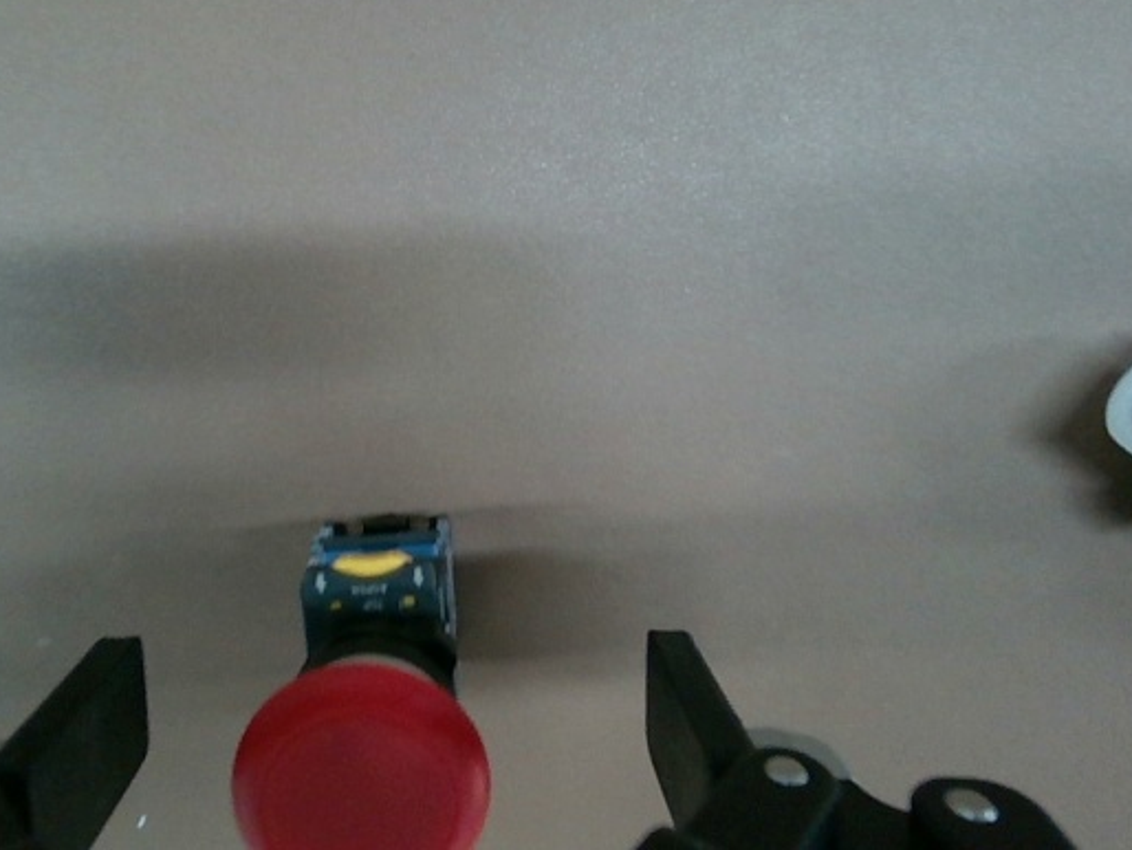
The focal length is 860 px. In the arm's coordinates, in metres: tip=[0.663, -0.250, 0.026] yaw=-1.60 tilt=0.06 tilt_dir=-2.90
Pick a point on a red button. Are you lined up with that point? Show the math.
Red button: pixel (362, 756)
Going straight down, the gripper lands at: (400, 653)
Offset right in the picture ≈ -0.004 m
Offset up in the picture ≈ 0.003 m
Picture right, in the arm's axes = (cos(yaw), sin(yaw)) = (cos(-1.60), sin(-1.60)) = (-0.029, -1.000)
Picture up, in the arm's axes = (-sin(yaw), cos(yaw)) = (1.000, -0.029)
Move = offset right × picture right + offset up × picture up = -0.004 × (-0.029, -1.000) + 0.003 × (1.000, -0.029) = (0.003, 0.004) m
Target = tip + move = (0.663, -0.250) + (0.003, 0.004) = (0.666, -0.246) m
Length of the move = √(0.003² + 0.004²) = 0.005 m
Lined up (within 0.02 m)? 0.005 < 0.02, so yes
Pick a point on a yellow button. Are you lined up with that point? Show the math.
Yellow button: pixel (362, 564)
Going straight down, the gripper lands at: (400, 653)
Offset right in the picture ≈ -0.007 m
Offset up in the picture ≈ 0.015 m
Picture right, in the arm's axes = (cos(yaw), sin(yaw)) = (cos(-1.60), sin(-1.60)) = (-0.029, -1.000)
Picture up, in the arm's axes = (-sin(yaw), cos(yaw)) = (1.000, -0.029)
Move = offset right × picture right + offset up × picture up = -0.007 × (-0.029, -1.000) + 0.015 × (1.000, -0.029) = (0.015, 0.007) m
Target = tip + move = (0.663, -0.250) + (0.015, 0.007) = (0.678, -0.243) m
Length of the move = √(0.015² + 0.007²) = 0.017 m
Lined up (within 0.02 m)? 0.017 < 0.02, so yes
